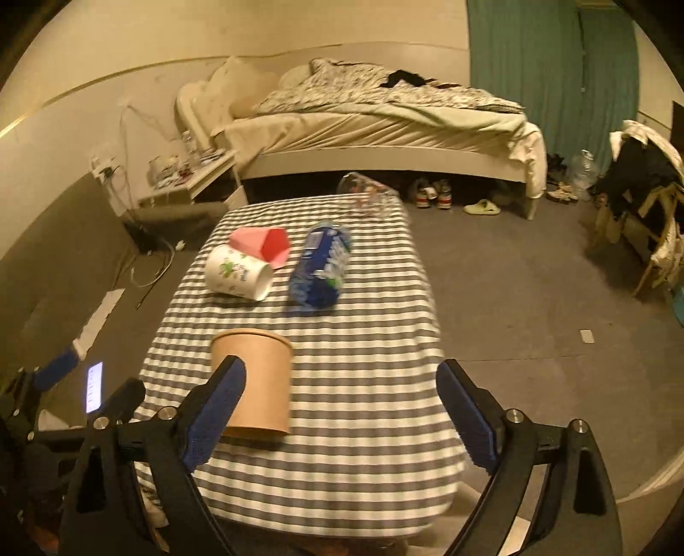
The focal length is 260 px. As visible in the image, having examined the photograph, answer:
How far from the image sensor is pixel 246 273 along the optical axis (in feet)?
1.07

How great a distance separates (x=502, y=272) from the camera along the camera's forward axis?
1048 millimetres

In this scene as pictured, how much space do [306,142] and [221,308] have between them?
122.7 cm

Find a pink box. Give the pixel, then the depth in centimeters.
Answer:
(263, 246), 36.4 centimeters

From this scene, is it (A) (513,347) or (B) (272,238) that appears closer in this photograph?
(B) (272,238)

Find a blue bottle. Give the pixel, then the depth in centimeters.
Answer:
(323,267), 30.4 centimeters

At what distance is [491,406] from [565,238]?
1.79 metres

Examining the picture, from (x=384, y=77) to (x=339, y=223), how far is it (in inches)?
62.68

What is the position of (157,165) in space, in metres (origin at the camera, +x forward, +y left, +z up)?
(0.967, 0.915, 0.601)

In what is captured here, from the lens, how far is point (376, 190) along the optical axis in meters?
0.48

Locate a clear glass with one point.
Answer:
[368,190]

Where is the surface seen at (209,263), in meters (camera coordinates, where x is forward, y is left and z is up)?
(0.329, 0.182, 0.032)

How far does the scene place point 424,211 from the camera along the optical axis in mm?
1431

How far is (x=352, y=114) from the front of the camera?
45.35 inches

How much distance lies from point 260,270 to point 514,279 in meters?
1.12

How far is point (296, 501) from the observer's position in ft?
0.59

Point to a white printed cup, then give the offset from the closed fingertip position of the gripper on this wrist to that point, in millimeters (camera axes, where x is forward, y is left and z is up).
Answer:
(240,272), offset (198, 134, 56)

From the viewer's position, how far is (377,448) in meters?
0.21

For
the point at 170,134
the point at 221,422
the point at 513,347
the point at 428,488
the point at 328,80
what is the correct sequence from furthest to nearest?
the point at 328,80 → the point at 170,134 → the point at 513,347 → the point at 428,488 → the point at 221,422

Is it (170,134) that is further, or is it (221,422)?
(170,134)

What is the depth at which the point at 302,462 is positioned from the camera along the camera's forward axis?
0.21m
